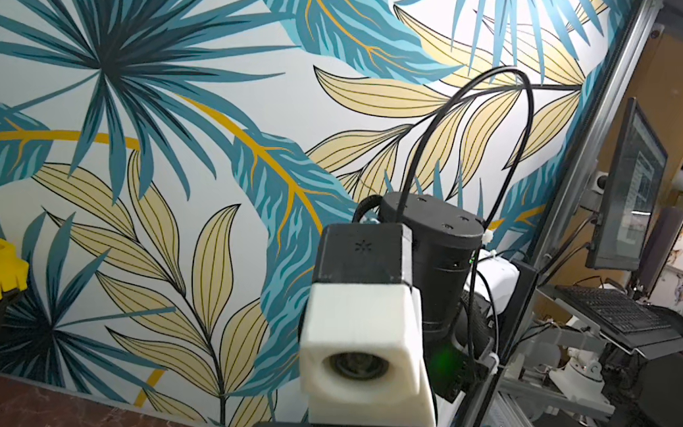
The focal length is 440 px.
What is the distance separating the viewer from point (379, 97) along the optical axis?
70.8cm

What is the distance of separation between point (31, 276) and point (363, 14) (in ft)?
2.137

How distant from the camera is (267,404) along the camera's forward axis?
0.824 meters

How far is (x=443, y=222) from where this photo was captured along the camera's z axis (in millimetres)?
225

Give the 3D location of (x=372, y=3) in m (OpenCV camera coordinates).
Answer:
(0.051, -0.303, 0.675)

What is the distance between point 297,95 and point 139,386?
0.542 metres

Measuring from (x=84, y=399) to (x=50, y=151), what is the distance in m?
0.362

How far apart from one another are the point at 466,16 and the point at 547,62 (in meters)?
0.160

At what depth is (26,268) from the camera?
2.269 ft

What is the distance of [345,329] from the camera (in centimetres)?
12.1

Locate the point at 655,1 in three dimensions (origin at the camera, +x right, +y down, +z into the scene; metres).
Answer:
(0.515, -0.324, 0.684)

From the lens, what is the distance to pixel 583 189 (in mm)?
747

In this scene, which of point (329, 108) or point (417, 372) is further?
point (329, 108)

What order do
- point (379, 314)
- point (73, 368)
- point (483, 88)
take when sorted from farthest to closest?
point (73, 368) → point (483, 88) → point (379, 314)

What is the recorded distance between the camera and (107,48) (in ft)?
2.200

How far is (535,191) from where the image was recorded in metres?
0.770

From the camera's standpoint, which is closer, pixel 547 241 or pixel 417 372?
pixel 417 372

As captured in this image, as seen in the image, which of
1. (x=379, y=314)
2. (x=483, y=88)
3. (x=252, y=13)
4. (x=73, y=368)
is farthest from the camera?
(x=73, y=368)

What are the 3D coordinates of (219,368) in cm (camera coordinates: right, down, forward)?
(-21.1, 25.5, 79.8)

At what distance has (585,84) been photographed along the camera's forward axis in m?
0.736

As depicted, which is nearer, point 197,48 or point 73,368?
point 197,48

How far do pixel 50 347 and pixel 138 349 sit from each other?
0.136 metres

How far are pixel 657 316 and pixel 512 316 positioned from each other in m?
0.603
